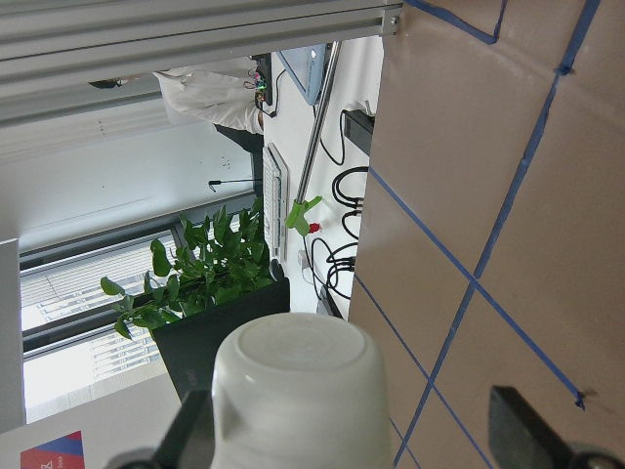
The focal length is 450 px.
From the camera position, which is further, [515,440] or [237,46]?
[237,46]

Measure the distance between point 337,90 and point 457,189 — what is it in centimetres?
42.6

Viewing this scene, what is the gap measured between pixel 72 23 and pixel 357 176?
0.564 meters

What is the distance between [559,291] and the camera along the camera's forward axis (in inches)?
16.26

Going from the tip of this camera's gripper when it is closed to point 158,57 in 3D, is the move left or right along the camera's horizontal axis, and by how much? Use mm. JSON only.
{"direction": "left", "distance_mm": 152}

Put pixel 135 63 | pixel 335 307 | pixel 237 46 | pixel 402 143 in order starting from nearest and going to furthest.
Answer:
pixel 135 63 → pixel 237 46 → pixel 402 143 → pixel 335 307

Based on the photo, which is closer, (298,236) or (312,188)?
(312,188)

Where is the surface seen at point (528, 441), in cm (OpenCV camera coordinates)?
(5.5, 5.3, 11.7)

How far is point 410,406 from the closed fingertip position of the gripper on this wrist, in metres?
0.685

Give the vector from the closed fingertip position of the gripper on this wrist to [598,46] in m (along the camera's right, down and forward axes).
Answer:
(0.188, -0.190, 0.157)

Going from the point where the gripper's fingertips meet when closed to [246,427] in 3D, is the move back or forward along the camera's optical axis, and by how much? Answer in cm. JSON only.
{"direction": "back", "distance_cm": 2.1}

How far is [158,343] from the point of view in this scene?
3.184ft

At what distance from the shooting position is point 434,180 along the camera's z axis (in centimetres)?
53.7

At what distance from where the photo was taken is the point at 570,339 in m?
0.418

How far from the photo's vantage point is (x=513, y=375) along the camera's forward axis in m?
0.508

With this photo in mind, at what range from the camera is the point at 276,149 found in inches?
50.81

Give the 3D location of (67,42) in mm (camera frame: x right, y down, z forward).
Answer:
(-201, -157, 369)

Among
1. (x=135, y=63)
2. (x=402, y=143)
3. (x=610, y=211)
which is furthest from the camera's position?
(x=402, y=143)

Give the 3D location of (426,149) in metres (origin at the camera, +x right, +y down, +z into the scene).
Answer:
(0.131, -0.099, 0.532)

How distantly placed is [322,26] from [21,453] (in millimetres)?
2731

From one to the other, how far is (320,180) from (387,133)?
1.513ft

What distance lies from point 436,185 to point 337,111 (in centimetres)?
39.6

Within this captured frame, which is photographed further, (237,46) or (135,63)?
(237,46)

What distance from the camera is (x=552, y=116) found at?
1.206 ft

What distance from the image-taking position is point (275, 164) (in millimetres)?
1271

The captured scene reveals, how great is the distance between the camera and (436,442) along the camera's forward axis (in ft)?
2.413

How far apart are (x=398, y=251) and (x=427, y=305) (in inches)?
3.41
